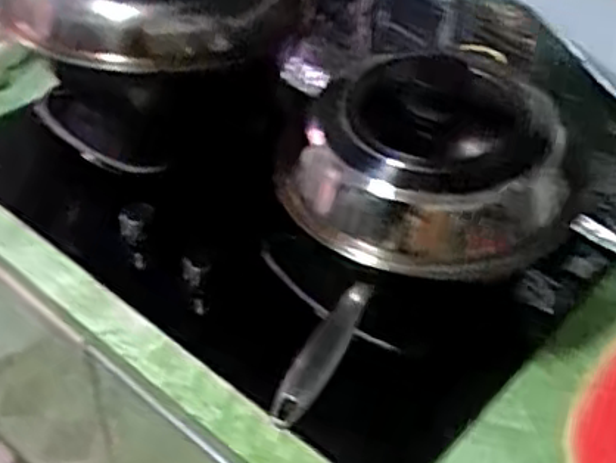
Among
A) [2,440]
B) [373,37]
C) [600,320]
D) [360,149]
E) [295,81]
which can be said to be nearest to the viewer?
[360,149]

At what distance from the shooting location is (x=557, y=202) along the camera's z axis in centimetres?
85.7

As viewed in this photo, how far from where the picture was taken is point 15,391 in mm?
1495

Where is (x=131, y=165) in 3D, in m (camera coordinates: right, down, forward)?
(-0.214, -0.080, 1.054)

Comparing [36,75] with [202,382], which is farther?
[36,75]

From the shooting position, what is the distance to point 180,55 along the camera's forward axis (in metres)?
1.010

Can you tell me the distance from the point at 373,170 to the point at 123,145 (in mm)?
401

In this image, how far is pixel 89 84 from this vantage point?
1.073m

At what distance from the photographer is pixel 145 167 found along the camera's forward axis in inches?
41.23

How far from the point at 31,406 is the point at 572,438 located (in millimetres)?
1056

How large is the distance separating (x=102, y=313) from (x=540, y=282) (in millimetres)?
557

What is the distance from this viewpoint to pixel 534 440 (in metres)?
0.830

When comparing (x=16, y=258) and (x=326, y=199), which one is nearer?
(x=326, y=199)

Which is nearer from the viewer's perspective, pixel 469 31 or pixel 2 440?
pixel 469 31

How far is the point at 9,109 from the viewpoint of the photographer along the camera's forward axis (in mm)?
1221

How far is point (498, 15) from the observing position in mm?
971

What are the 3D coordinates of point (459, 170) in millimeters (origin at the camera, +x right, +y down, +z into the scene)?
(145, -59, 806)

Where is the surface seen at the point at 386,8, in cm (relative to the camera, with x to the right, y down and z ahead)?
(10.7, -30.2, 114.1)

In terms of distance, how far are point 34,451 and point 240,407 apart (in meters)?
0.926

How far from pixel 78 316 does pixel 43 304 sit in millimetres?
98

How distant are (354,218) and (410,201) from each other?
0.132 m

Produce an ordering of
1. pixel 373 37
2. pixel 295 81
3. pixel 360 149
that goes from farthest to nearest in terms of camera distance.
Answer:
pixel 295 81 → pixel 373 37 → pixel 360 149

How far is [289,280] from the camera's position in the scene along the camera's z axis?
91.0 centimetres
